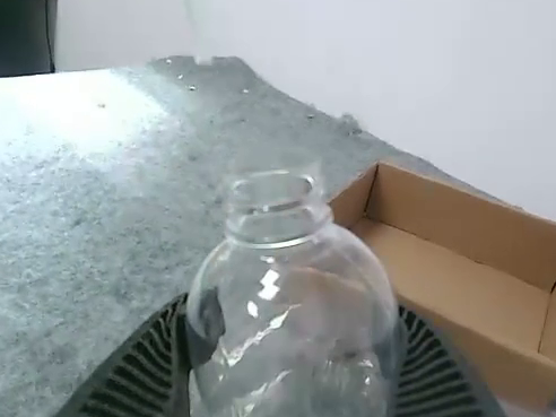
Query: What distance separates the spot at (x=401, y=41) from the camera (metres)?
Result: 0.571 metres
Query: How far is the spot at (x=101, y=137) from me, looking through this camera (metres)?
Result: 0.488 metres
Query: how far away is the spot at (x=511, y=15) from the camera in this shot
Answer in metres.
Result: 0.478 metres
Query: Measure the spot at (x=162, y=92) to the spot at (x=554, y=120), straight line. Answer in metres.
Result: 0.427 metres
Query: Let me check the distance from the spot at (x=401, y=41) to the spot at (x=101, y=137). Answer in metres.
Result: 0.340 metres
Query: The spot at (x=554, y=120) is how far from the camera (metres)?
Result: 0.476 metres
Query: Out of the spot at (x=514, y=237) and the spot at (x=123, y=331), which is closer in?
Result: the spot at (x=123, y=331)
